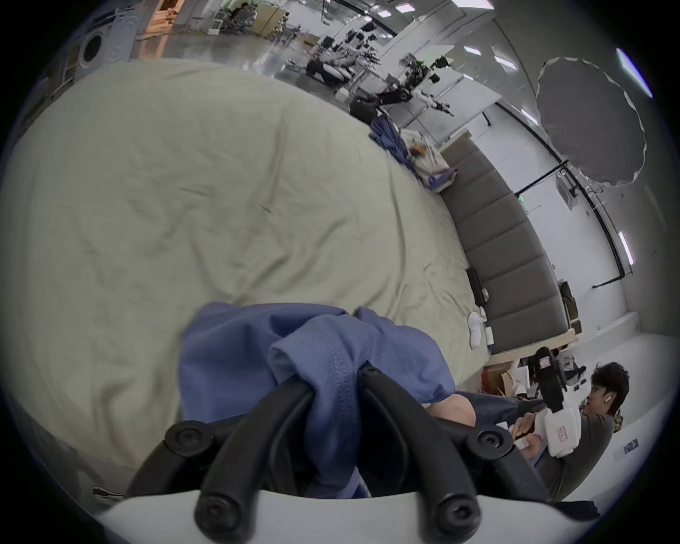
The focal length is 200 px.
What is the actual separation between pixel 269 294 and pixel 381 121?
1.010 m

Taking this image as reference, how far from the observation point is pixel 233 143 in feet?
1.000

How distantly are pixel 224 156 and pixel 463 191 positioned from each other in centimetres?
102.3

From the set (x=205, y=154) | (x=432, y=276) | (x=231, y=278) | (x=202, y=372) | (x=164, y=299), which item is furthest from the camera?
(x=432, y=276)

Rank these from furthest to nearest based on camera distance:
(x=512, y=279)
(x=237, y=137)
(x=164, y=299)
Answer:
(x=512, y=279) > (x=237, y=137) > (x=164, y=299)

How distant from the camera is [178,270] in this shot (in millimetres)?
185

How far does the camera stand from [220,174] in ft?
0.869

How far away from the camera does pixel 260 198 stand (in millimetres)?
295

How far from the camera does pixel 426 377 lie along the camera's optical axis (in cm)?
15.0

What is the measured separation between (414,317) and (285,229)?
0.311 meters

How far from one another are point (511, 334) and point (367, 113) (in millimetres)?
2543

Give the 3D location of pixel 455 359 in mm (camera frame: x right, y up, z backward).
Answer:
(312, -233, -453)

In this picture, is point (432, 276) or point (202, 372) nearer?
point (202, 372)

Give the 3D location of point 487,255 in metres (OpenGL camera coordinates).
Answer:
(0.645, 0.078, -0.725)

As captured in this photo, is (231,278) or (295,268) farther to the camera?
(295,268)

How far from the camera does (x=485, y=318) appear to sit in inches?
26.41

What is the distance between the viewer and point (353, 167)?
51.9cm

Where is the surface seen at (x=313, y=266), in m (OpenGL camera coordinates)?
(-0.040, 0.009, -0.303)

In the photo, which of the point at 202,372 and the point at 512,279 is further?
the point at 512,279

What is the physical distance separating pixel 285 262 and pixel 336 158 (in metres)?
0.371

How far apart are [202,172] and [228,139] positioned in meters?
0.120

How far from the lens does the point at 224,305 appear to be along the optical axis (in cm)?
20.1

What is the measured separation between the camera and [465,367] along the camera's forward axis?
470mm
